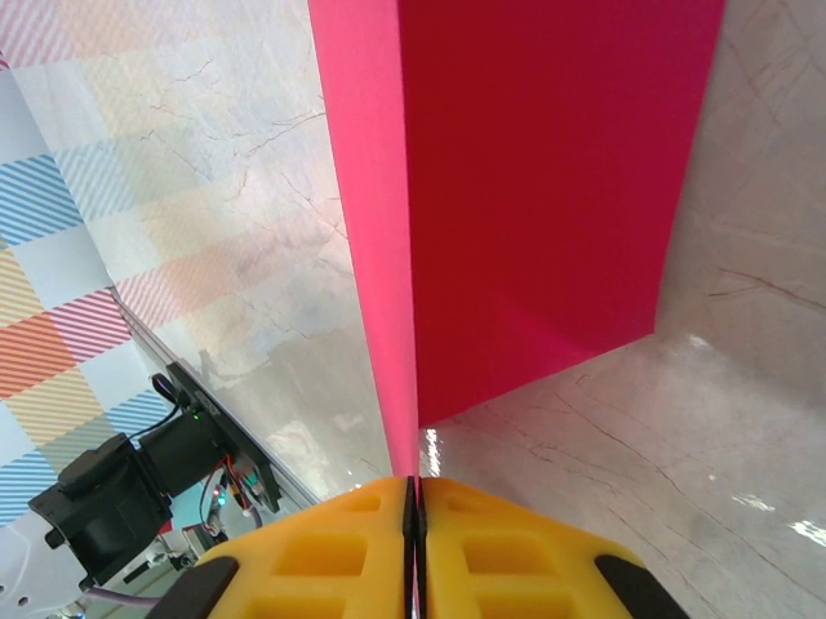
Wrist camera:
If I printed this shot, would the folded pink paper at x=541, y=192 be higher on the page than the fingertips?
Yes.
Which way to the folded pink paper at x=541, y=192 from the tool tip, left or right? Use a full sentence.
In the photo, the folded pink paper at x=541, y=192 is found to the right of the gripper.
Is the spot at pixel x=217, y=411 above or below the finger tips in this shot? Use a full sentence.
In the shot, the spot at pixel x=217, y=411 is above the finger tips.
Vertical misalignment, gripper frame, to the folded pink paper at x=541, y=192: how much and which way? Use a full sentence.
From the hand camera's perspective, the folded pink paper at x=541, y=192 is offset from the gripper centerline by 2.2 inches up.
